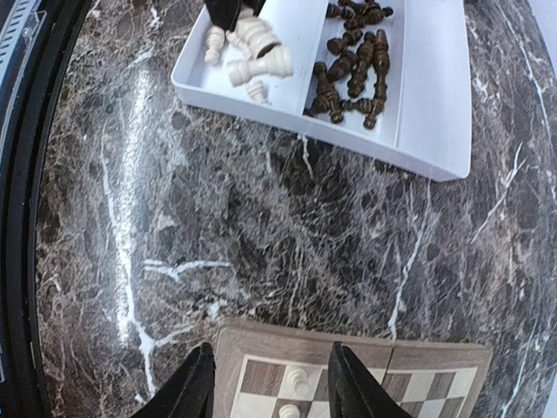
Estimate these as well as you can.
* **range to the board at (287, 342):** 0.208 m
* **point (228, 354) z distance from camera:** 0.202 m
* **estimated depth of point (79, 226):** 0.217 m
* **point (455, 390) distance from lens:** 0.224 m
* **real distance point (148, 366) to the board at (287, 342):** 0.122 m
* **straight-line distance point (197, 173) to point (87, 316):** 0.157 m
* **distance camera to point (29, 286):** 0.205 m
